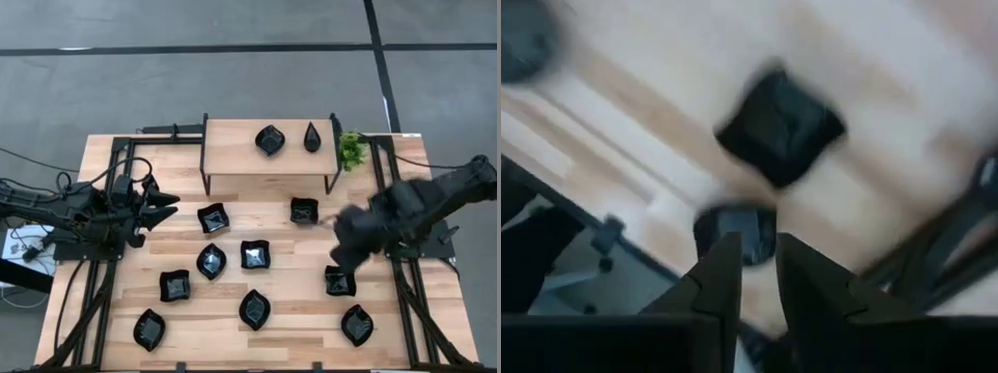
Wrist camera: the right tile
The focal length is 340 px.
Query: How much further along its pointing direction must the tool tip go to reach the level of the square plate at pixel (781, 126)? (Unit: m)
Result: 0.197 metres
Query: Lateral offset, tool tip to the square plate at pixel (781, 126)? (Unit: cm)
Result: 3.6 centimetres right
